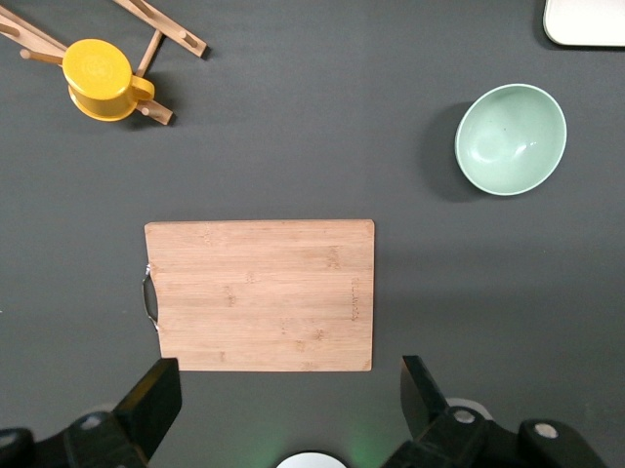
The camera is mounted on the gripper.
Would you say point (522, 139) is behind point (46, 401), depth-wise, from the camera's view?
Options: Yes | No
No

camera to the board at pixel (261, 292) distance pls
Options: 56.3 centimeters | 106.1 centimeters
56.3 centimeters

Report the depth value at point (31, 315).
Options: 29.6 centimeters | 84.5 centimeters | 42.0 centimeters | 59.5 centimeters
59.5 centimeters

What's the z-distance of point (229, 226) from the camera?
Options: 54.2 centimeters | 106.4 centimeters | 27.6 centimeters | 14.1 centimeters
54.2 centimeters

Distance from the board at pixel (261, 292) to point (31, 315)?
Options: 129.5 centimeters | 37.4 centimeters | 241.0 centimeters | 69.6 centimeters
37.4 centimeters

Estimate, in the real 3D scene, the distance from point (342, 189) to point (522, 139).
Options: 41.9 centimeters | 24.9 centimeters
24.9 centimeters

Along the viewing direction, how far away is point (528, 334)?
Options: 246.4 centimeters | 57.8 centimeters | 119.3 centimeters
57.8 centimeters

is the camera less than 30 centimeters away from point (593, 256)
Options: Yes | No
No

